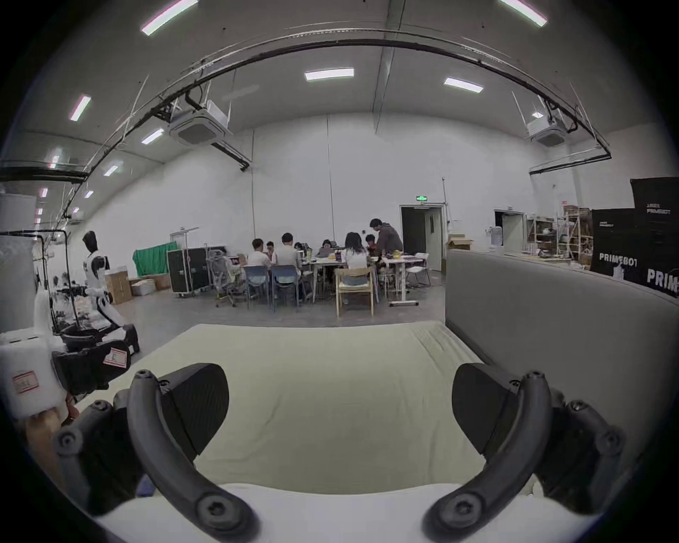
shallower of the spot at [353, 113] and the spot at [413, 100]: the spot at [413, 100]
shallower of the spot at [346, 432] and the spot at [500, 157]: the spot at [346, 432]
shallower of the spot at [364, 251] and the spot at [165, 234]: the spot at [364, 251]
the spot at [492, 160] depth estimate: 532 centimeters
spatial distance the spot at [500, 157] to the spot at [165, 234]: 1371 centimeters
